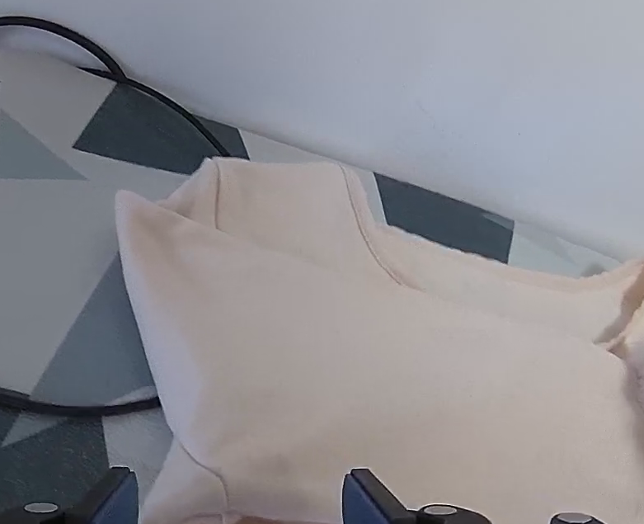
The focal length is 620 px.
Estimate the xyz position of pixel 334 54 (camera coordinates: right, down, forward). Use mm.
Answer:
(10, -129, 369)

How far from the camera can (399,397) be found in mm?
232

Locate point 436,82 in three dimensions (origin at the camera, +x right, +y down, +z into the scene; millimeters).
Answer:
(75, -116, 380)

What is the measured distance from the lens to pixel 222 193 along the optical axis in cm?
29.8

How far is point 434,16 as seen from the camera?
0.353 meters

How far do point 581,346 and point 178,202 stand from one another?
0.736 ft

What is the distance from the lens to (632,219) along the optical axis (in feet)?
1.443

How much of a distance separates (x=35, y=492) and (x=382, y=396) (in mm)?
129

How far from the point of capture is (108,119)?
0.337m

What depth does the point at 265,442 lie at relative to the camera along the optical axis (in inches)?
7.53

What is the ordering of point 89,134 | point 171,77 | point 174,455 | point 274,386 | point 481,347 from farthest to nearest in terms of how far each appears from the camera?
point 171,77
point 89,134
point 481,347
point 274,386
point 174,455

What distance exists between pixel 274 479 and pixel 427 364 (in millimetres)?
94

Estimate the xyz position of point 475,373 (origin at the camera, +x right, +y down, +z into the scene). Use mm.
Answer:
(68, 47, 261)

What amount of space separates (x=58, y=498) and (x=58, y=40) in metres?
0.291

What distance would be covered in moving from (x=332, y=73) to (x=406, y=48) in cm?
4.9

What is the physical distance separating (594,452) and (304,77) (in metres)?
0.271

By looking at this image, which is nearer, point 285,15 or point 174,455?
point 174,455

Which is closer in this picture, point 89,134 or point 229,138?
point 89,134

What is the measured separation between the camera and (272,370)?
0.712ft

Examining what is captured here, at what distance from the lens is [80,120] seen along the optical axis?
0.326m

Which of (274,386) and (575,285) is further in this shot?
(575,285)

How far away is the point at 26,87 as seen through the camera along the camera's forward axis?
1.048 feet

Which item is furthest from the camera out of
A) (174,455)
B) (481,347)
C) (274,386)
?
(481,347)
